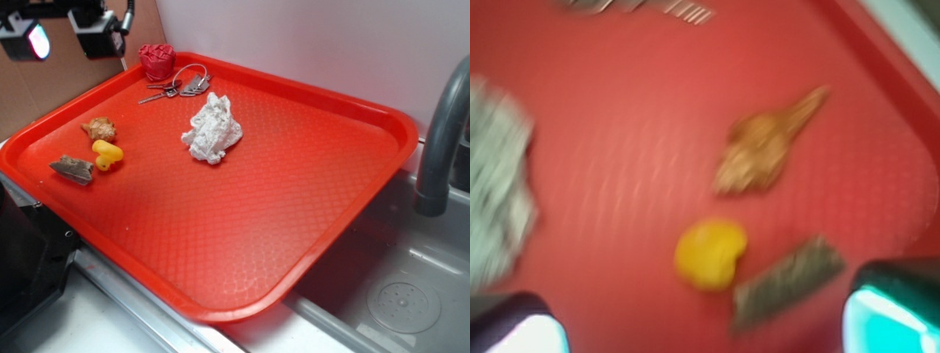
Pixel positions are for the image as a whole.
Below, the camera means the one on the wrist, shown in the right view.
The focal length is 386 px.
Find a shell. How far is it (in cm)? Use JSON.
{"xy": [764, 143], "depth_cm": 18.0}
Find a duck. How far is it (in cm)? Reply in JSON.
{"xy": [710, 253], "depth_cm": 17.3}
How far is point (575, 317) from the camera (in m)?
0.186
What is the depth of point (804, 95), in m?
0.213
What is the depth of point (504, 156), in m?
0.177
